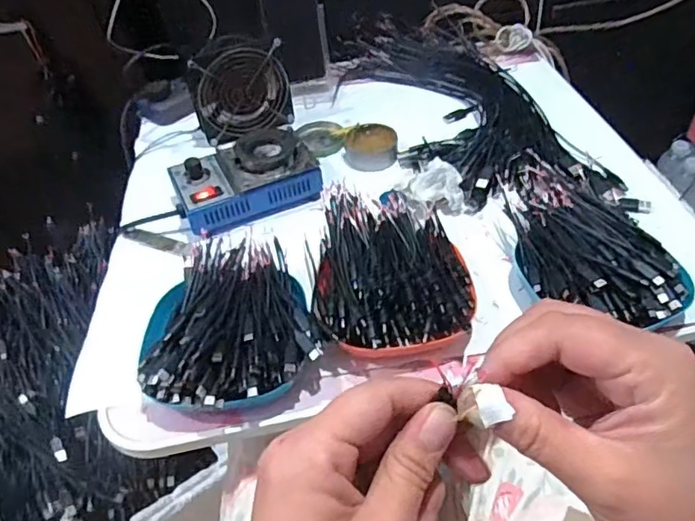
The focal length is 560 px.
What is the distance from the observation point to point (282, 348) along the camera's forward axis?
444 millimetres

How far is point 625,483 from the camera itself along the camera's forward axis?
0.647ft

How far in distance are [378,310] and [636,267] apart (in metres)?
0.22

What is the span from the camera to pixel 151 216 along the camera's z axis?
0.64 m

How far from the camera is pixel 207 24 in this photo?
0.78 meters

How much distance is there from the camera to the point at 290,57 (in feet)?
2.61

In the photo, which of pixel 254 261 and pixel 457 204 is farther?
pixel 457 204

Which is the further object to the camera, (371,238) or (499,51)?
(499,51)

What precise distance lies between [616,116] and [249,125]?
32.38 inches

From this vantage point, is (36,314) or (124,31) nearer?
(124,31)

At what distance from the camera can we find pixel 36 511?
76.3 cm

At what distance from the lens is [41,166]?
88.4cm

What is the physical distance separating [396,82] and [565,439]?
0.68m

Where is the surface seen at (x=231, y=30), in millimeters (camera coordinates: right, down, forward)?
(-162, -322, 798)

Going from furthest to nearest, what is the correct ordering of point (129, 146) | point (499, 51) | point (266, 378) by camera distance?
1. point (499, 51)
2. point (129, 146)
3. point (266, 378)

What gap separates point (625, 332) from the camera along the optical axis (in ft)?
0.67

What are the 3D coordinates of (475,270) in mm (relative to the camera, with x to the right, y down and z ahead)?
(126, 10, 546)

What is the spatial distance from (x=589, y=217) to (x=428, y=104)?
32.6cm

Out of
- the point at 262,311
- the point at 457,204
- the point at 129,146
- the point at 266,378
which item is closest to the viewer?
the point at 266,378

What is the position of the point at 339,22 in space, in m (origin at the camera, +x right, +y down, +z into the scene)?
(-0.012, -0.354, 0.836)

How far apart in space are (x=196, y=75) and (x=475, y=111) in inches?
13.76

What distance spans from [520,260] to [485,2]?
1.685 ft

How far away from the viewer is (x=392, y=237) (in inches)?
20.19
